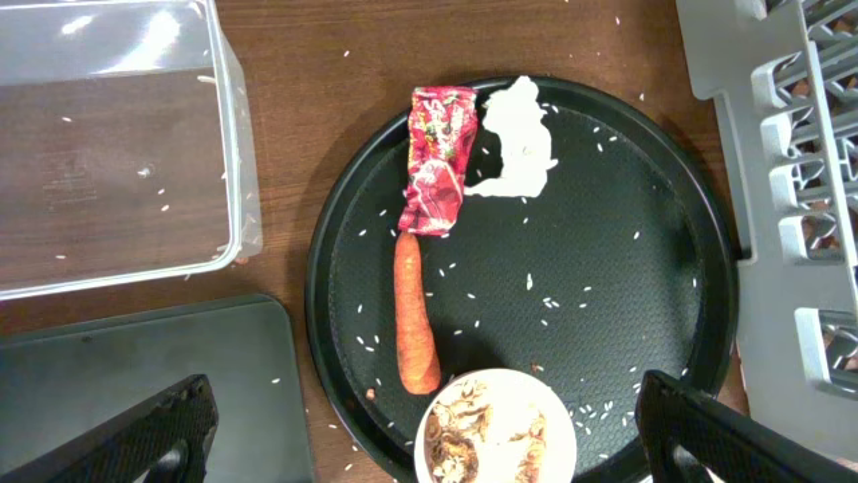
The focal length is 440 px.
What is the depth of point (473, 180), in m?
0.37
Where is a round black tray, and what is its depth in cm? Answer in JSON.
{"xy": [621, 234], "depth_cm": 38.4}
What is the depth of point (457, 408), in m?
0.34
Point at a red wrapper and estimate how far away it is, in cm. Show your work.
Pixel: (443, 120)
Opposite edges: (432, 234), (445, 87)
Apparent size = √((445 - 432)² + (234 - 87)²) = 148 px
Actual size ≈ 11.7 cm
Depth = focal length × actual size / apparent size = 440 × 11.7 / 148 = 34.8 cm
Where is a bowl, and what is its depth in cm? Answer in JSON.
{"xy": [523, 388], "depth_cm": 34.7}
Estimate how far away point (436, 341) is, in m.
0.36
